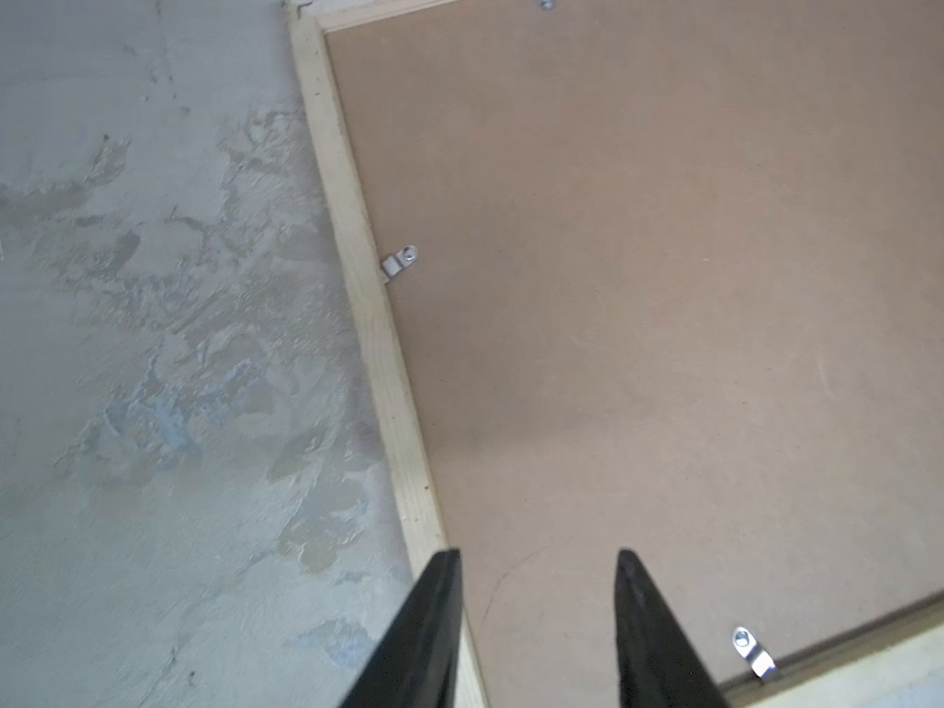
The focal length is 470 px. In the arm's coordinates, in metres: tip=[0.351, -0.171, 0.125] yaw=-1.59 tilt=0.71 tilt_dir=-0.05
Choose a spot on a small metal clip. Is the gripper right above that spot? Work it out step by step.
Small metal clip: at (745, 643)
Spot straight below the gripper: (521, 504)
Gap right in the picture ~ 0.093 m
Gap up in the picture ~ -0.052 m
Picture right, in the arm's axes = (cos(yaw), sin(yaw)) = (cos(-1.59), sin(-1.59)) = (-0.019, -1.000)
Picture up, in the arm's axes = (-sin(yaw), cos(yaw)) = (1.000, -0.019)
Move = gap right * picture right + gap up * picture up = 0.093 * (-0.019, -1.000) + (-0.052) * (1.000, -0.019) = (-0.054, -0.092) m
New position = tip + move = (0.351, -0.171) + (-0.054, -0.092) = (0.297, -0.263) m
Distance to move = sqrt((-0.054)**2 + (-0.092)**2) = 0.107 m
Lined up (within 0.02 m)? 0.107 >= 0.02, so no
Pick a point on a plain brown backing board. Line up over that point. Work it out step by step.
Plain brown backing board: at (815, 297)
Spot straight below the gripper: (521, 504)
Gap right in the picture ~ 0.139 m
Gap up in the picture ~ 0.085 m
Picture right, in the arm's axes = (cos(yaw), sin(yaw)) = (cos(-1.59), sin(-1.59)) = (-0.019, -1.000)
Picture up, in the arm's axes = (-sin(yaw), cos(yaw)) = (1.000, -0.019)
Move = gap right * picture right + gap up * picture up = 0.139 * (-0.019, -1.000) + 0.085 * (1.000, -0.019) = (0.082, -0.141) m
New position = tip + move = (0.351, -0.171) + (0.082, -0.141) = (0.433, -0.312) m
Distance to move = sqrt(0.082**2 + (-0.141)**2) = 0.163 m
Already lined up (within 0.02 m)? 0.163 >= 0.02, so no
